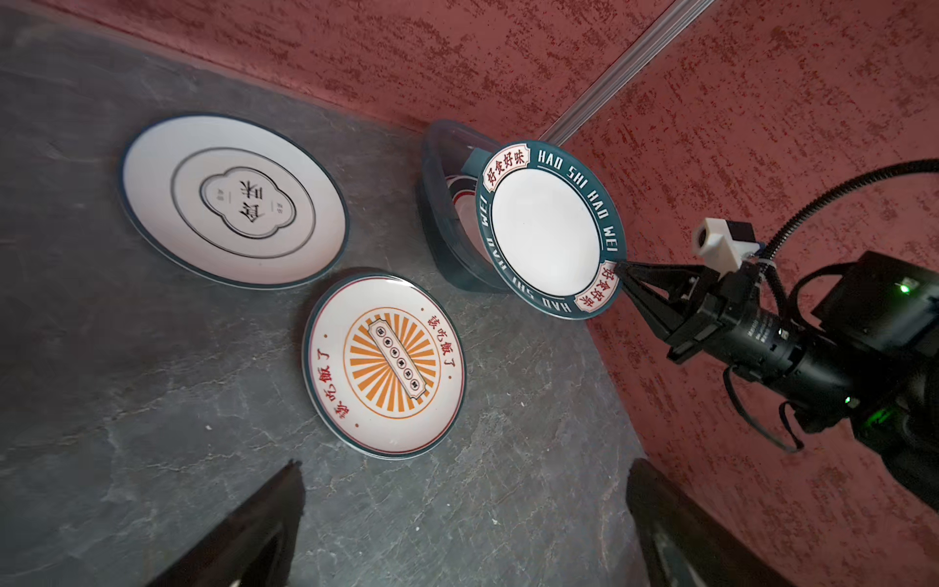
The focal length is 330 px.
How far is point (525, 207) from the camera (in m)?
0.333
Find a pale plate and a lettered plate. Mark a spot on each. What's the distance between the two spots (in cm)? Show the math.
Pale plate: pixel (549, 223), depth ≈ 34.5 cm
Lettered plate: pixel (383, 349), depth ≈ 35.0 cm
Difference across the image ≈ 21.4 cm
Depth difference = 35.0 − 34.5 = 0.5 cm
Distance = √(difference across the image² + depth difference²) = √(21.4² + 0.5²) = 21.4 cm
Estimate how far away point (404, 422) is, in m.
0.328
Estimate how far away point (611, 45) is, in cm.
60.1
